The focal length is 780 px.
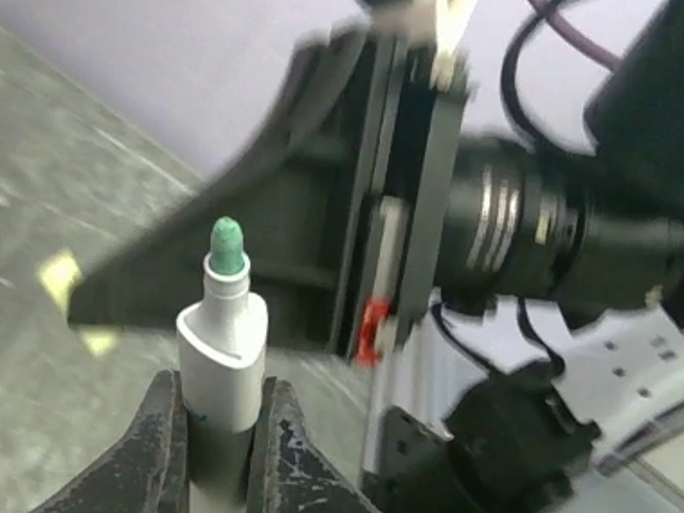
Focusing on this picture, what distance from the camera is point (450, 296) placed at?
10.43 inches

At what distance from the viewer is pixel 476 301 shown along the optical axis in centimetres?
26.8

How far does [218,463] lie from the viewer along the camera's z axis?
0.114 metres

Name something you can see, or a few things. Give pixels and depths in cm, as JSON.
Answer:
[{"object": "green-tipped pen", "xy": [222, 348], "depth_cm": 10.4}]

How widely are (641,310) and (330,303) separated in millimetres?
121

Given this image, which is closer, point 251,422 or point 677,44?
point 251,422

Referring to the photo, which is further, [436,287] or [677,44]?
[436,287]

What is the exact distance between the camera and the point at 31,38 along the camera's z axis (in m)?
0.717

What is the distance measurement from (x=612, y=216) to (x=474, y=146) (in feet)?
0.176

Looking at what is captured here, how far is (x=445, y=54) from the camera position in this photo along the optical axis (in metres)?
0.227

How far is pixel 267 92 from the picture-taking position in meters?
0.722

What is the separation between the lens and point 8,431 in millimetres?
391

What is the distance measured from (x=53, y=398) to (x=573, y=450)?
0.307 metres

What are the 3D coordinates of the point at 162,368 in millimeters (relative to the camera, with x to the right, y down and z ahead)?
(-119, 74, 503)

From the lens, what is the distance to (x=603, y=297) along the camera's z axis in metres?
0.278

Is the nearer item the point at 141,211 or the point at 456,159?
the point at 456,159

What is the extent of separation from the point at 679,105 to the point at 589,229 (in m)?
0.048

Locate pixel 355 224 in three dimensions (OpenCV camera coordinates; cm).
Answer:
(0.3, -0.9, 23.4)
